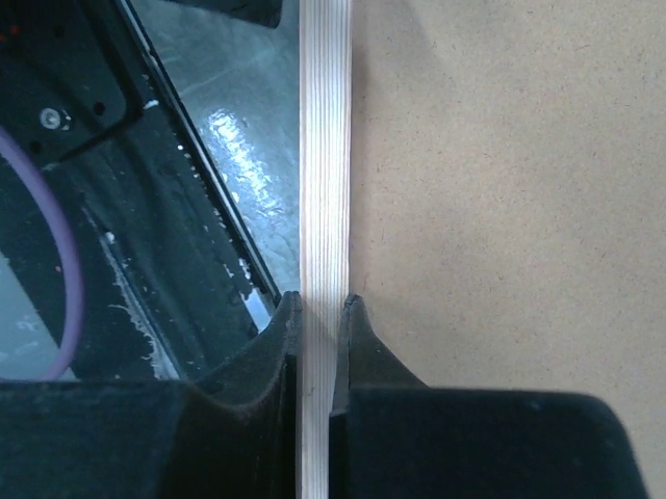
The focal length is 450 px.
Estimate how far from the lens the backing at 572,208 is. [m] Just the number.
0.192
I need to know: is the spot at pixel 553,159 nearer the camera than the spot at pixel 112,333 is?
yes
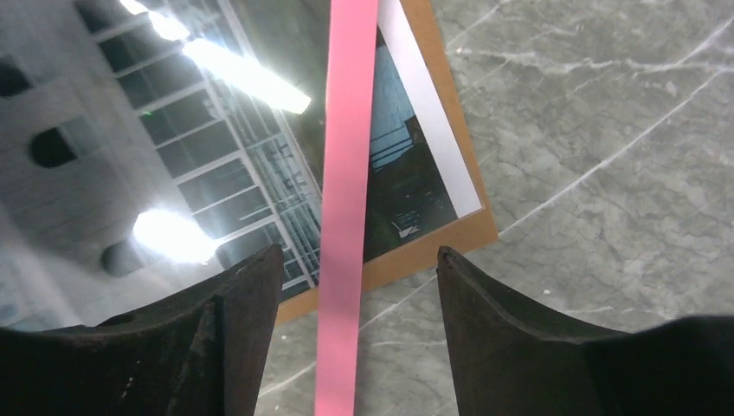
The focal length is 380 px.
Estimate how far from the lens the bar at 346,199 is. [m] Just the number.
0.168
I need to know: is the spot at pixel 360,145 nearer the camera than the spot at pixel 641,224 is?
yes
